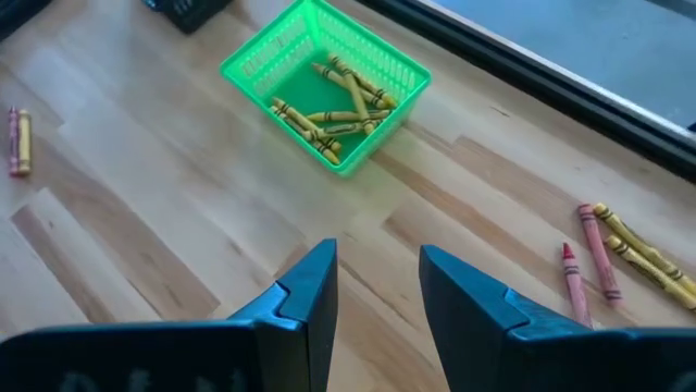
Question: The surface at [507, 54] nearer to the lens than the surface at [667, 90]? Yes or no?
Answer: Yes.

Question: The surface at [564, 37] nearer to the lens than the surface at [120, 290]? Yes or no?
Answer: No.

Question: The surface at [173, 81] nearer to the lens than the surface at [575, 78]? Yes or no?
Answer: No.

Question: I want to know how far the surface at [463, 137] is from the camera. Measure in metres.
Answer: Approx. 0.321 metres.

